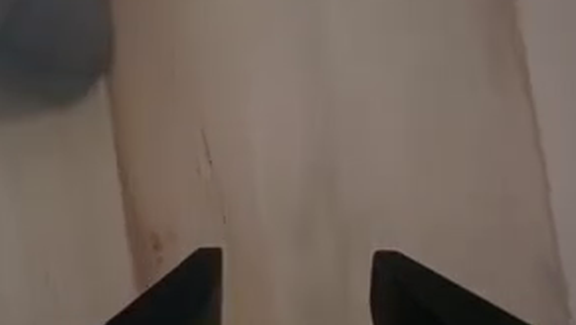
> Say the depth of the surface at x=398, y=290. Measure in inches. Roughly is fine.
4 in.
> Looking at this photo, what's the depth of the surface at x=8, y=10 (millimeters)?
That's 217 mm.
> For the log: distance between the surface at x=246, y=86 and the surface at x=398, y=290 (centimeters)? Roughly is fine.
approx 13 cm
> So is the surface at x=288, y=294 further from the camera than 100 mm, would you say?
yes
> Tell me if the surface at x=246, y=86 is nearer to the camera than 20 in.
yes
